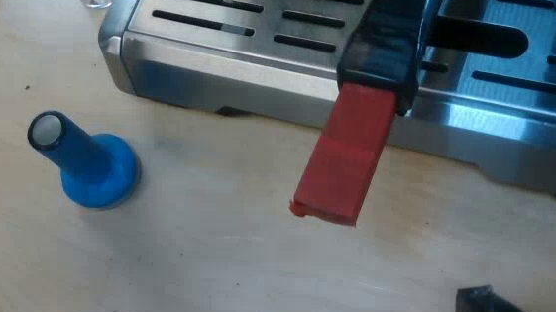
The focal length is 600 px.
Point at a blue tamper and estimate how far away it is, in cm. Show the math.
Location: (99, 166)
Opposite edges: (29, 141), (135, 186)
Size in pixels = sqrt((135 - 29)^2 + (186 - 141)^2) = 115 px
Real size: about 7.2 cm
Distance = focal length * real size / size in pixels = 600 * 7.2 / 115 = 37.6 cm
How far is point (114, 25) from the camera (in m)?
0.370
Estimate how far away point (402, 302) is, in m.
0.338
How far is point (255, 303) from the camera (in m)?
0.356
